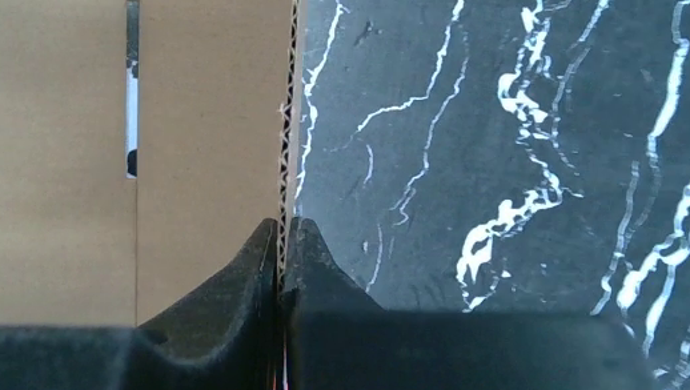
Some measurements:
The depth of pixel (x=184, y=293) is 8.4 in.
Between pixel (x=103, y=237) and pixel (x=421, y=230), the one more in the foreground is pixel (x=103, y=237).
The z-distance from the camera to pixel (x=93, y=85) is 7.2 in.
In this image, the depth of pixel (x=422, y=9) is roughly 8.8 in.
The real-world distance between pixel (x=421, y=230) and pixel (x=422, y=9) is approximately 3.6 in.
